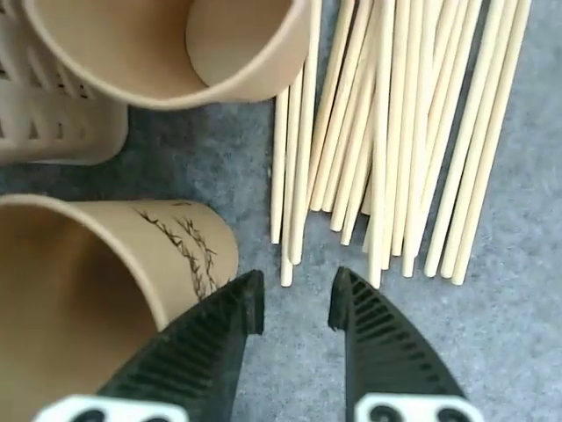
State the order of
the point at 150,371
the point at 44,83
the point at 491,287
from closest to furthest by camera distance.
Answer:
the point at 150,371
the point at 44,83
the point at 491,287

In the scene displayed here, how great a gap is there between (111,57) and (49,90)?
0.03m

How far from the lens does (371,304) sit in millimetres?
111

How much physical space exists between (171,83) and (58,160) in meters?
0.06

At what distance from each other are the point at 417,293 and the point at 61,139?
165mm

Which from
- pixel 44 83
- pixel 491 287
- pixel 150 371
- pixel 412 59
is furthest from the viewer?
pixel 491 287

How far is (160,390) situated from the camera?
82 millimetres

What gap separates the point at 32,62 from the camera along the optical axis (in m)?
0.12

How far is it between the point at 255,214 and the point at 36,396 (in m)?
0.10

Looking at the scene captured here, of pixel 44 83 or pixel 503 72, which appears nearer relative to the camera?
pixel 44 83

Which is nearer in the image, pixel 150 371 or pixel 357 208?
pixel 150 371

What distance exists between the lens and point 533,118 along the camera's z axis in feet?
0.60

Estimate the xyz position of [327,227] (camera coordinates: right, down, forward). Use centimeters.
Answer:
(1.7, 0.7, 18.7)

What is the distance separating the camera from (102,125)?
0.516ft

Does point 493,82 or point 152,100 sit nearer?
point 152,100

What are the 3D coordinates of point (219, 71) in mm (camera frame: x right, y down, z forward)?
(-31, -61, 173)

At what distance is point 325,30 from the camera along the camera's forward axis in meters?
0.17

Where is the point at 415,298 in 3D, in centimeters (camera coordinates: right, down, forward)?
(6.1, 4.3, 19.5)

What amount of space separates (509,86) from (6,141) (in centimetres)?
19.2

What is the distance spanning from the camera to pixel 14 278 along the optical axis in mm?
127

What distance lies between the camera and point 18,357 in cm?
12.8

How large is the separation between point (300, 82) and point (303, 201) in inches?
2.06

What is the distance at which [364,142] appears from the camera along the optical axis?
0.18 metres
